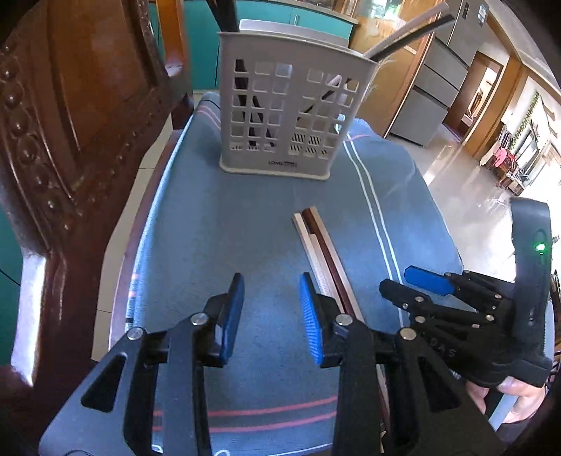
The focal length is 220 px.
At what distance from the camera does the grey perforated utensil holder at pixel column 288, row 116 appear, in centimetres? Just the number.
16.8

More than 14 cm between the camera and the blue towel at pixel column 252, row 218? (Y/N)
Y

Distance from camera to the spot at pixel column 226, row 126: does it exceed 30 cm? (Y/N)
N

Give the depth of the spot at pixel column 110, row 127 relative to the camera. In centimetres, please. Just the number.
10.0

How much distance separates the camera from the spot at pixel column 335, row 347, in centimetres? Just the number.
6.7

